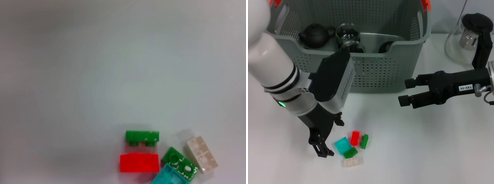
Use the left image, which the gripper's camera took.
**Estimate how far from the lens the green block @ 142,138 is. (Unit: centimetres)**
Roughly 22cm.

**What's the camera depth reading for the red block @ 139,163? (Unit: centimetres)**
Roughly 21cm.

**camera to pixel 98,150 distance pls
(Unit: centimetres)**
Roughly 23cm.

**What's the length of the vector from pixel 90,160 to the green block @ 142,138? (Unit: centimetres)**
Roughly 6cm.

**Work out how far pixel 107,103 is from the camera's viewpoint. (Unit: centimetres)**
Roughly 25cm.

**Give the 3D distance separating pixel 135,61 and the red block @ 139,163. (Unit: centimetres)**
Roughly 11cm.

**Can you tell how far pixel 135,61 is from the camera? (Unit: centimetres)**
Roughly 26cm.

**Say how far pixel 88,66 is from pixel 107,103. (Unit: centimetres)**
Roughly 5cm.

